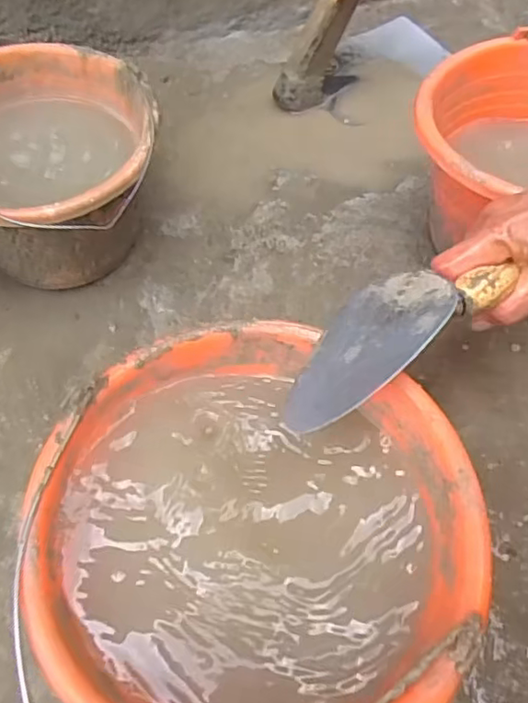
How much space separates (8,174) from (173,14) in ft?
1.39

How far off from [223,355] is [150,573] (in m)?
0.14

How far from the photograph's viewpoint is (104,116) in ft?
2.06

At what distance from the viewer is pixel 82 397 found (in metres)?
0.36

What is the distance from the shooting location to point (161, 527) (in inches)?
13.98

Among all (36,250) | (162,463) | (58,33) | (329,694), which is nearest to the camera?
(329,694)

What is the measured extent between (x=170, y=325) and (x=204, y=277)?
0.07 metres

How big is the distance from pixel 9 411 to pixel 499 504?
0.44 metres

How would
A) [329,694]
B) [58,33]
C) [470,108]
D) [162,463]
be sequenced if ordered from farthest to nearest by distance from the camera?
[58,33]
[470,108]
[162,463]
[329,694]

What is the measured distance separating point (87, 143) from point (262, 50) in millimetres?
413

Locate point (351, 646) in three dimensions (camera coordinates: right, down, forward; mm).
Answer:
(47, 158, 338)

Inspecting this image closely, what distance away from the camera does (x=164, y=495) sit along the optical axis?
365 millimetres

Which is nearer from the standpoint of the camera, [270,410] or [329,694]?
[329,694]

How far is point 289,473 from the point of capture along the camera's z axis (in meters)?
0.39

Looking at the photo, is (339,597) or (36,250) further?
(36,250)

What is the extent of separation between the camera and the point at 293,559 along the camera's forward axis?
1.173 ft

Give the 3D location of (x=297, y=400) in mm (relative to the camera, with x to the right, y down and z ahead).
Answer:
(19, 28, 353)

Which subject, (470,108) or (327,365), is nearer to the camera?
(327,365)

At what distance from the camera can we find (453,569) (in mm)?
326

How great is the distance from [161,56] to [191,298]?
452 mm

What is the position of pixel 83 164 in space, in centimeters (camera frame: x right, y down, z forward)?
(-18.4, -19.0, 58.9)

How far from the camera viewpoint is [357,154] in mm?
765

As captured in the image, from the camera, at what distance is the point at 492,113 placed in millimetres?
631
